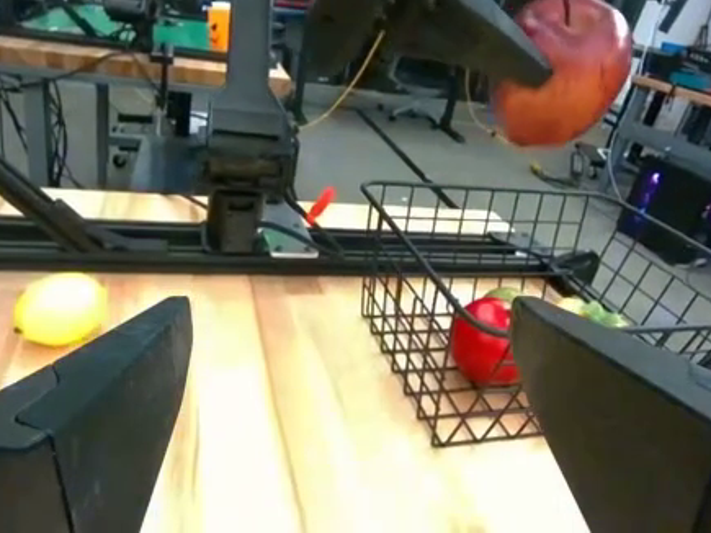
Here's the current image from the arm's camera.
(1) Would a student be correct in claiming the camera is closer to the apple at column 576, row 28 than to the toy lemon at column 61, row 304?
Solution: yes
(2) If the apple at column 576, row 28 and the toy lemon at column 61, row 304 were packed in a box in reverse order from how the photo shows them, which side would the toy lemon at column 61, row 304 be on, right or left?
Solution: right
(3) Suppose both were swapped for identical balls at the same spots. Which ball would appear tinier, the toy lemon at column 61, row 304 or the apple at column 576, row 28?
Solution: the toy lemon
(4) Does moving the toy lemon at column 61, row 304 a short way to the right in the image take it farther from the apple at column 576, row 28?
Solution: no
